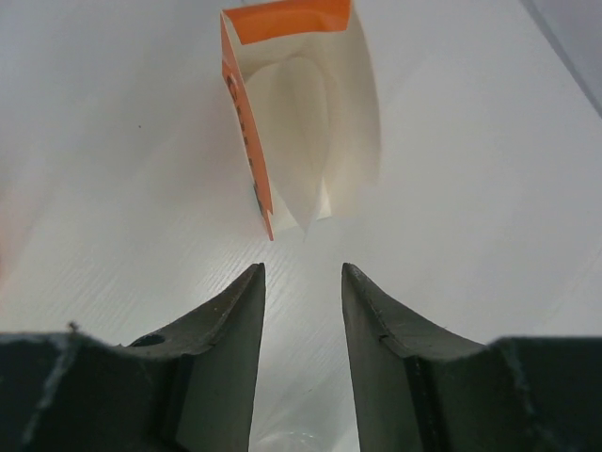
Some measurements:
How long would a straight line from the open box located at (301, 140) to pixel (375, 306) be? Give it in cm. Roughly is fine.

around 21 centimeters

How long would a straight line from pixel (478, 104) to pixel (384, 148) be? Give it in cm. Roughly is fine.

around 10 centimeters

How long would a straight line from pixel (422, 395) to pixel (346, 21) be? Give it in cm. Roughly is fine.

around 16 centimeters

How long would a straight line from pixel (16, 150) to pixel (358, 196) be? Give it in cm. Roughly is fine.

around 25 centimeters

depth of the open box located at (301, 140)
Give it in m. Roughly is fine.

around 0.28 meters

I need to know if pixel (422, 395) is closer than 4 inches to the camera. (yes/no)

yes

